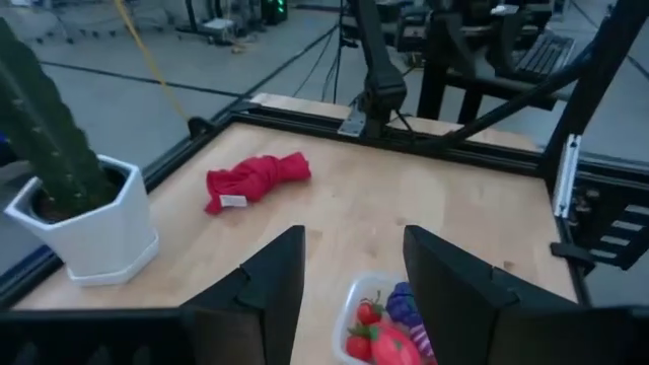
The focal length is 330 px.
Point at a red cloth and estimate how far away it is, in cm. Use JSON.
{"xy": [260, 172], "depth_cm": 60.9}
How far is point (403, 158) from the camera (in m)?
0.759
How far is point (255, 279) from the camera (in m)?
0.069
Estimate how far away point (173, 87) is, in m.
3.195
